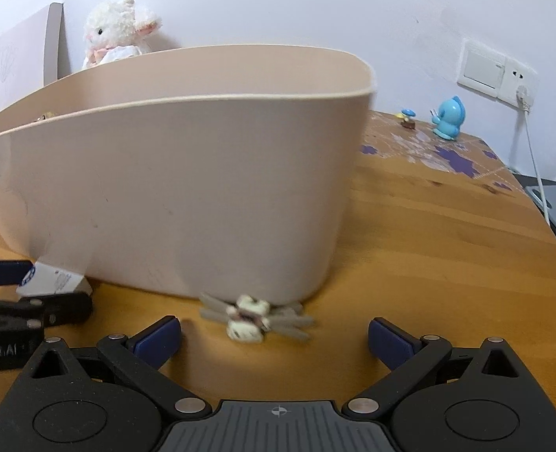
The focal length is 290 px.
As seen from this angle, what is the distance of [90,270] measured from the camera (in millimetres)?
156

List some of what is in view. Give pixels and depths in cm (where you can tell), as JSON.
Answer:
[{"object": "cable", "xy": [532, 161]}, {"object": "bin", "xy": [185, 181], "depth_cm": 10.5}, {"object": "blue figurine", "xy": [449, 118], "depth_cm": 38.2}, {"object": "tiny mushroom toy", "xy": [407, 118], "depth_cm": 41.2}]

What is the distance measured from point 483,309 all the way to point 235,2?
1.793 ft

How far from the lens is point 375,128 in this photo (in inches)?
15.66

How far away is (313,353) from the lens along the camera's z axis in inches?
5.65

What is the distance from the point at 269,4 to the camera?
1.303 ft

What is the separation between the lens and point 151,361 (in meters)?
0.094

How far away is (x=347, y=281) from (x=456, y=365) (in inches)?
4.27

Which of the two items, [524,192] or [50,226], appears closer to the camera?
[50,226]

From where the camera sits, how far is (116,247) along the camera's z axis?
0.452 ft

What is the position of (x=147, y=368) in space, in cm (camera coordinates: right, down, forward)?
(-3.6, 3.8, 6.8)

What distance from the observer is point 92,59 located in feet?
1.200

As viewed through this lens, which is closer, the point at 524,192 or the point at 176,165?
the point at 176,165

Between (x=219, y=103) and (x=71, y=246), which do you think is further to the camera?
(x=71, y=246)

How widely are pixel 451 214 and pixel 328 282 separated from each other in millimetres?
154

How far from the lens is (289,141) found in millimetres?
91

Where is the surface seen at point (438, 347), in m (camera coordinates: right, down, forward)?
(0.052, 0.037, 0.078)

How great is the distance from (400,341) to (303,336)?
0.203 feet
